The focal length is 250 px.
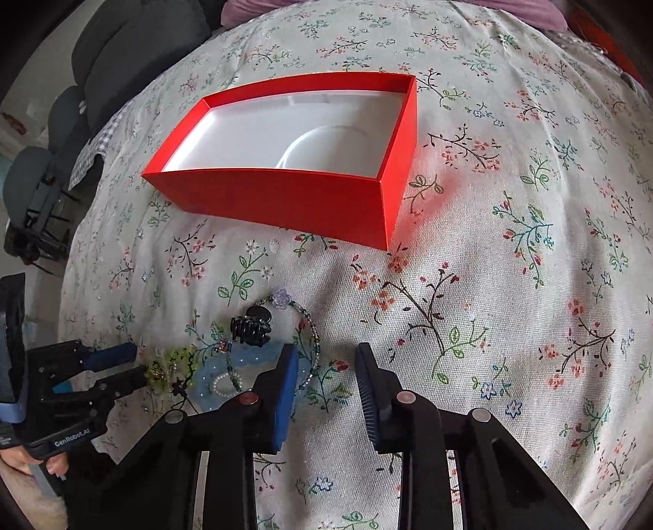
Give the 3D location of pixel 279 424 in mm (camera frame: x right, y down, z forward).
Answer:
(-15, 44, 71)

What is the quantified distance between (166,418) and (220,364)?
8.3 centimetres

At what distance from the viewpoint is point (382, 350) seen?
0.387ft

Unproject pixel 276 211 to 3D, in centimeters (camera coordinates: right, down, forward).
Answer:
(-2.8, -4.1, 13.1)

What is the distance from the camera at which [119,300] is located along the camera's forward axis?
0.186 metres

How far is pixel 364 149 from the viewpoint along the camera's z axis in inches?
4.28

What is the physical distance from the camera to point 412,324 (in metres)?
0.117

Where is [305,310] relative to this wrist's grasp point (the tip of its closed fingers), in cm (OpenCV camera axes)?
(-1.3, -2.4, 0.7)

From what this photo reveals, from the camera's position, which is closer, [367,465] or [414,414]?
[414,414]

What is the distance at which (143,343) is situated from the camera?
0.546ft

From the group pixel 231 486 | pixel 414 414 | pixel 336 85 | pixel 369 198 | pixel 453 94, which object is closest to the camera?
pixel 231 486

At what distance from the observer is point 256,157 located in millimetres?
133

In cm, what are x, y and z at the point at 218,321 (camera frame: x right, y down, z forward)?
(-7.0, 2.2, 15.1)

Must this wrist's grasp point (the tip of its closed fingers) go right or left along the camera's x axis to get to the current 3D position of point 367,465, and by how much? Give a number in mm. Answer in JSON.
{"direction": "right", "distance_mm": 18}

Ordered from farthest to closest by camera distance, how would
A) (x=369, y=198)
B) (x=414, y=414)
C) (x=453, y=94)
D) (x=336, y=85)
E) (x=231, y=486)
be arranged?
(x=453, y=94) > (x=336, y=85) > (x=369, y=198) > (x=414, y=414) > (x=231, y=486)

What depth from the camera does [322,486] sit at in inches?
3.97

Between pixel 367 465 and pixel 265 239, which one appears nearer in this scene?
pixel 367 465

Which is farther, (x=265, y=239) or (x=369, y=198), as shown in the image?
(x=265, y=239)

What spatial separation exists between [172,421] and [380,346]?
3.78 inches

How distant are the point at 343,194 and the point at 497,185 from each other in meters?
0.102

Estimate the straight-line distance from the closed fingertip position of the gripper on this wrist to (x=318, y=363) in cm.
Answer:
0.7

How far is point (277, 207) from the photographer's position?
126mm

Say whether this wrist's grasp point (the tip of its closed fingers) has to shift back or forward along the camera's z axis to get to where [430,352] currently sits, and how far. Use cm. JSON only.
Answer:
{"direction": "back", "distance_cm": 1.8}

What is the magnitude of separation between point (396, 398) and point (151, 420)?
191mm

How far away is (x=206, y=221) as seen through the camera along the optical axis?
0.563ft

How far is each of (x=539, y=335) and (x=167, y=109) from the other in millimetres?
527

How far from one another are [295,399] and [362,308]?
6.1cm
